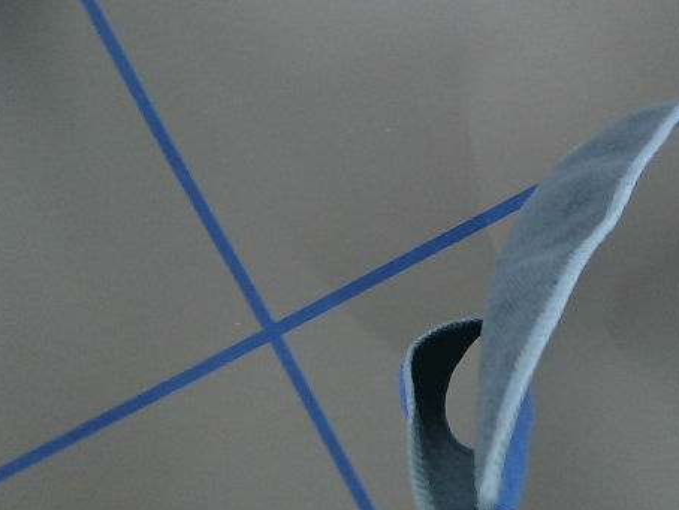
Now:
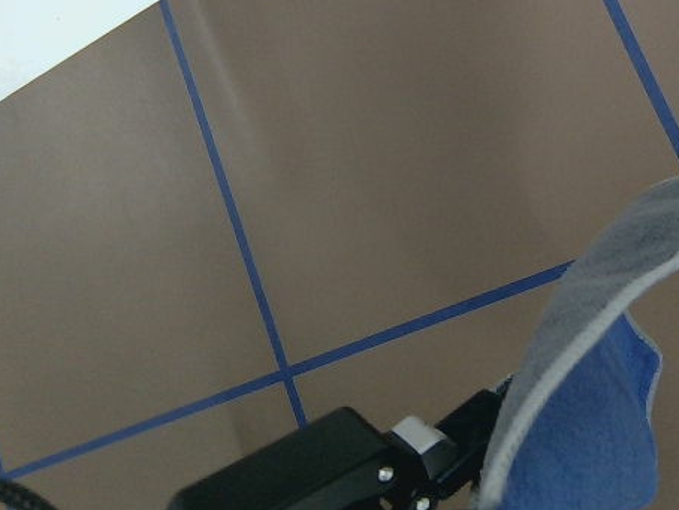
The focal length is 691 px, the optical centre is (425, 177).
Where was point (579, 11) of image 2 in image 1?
[119, 123]
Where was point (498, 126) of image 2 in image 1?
[49, 252]
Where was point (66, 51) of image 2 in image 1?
out of view
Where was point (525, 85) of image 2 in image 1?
[72, 206]
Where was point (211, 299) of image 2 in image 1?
out of view
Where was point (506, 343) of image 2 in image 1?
[85, 485]
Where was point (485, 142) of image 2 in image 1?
[37, 271]
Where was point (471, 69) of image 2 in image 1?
[12, 190]
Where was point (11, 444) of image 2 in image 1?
out of view
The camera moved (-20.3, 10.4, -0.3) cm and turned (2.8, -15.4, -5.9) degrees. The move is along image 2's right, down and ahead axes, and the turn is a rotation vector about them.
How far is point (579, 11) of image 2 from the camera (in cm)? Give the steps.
Same point in image 1: (119, 123)
Lens distortion: small
Corrected for the turn = (119, 123) rotated by (-2.8, 15.4, 5.9) degrees = (327, 140)
Disparity in x = 327 − 579 = -252 px
Pixels from centre = 327 − 425 = -98 px
Depth = (focal length × move right − pixels from centre × move ahead) / disparity = (691 × (-20.3) − (-98) × (-0.3)) / (-252) = (-14027.3 − 29.4) / (-252) = -14056.7 / (-252) = 55.8 cm
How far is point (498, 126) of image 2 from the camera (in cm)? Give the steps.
Same point in image 1: (49, 252)
Lens distortion: small
Corrected for the turn = (49, 252) rotated by (-2.8, 15.4, 5.9) degrees = (255, 251)
Disparity in x = 255 − 498 = -243 px
Pixels from centre = 255 − 425 = -170 px
Depth = (focal length × move right − pixels from centre × move ahead) / disparity = (691 × (-20.3) − (-170) × (-0.3)) / (-243) = (-14027.3 − 51) / (-243) = -14078.3 / (-243) = 57.9 cm
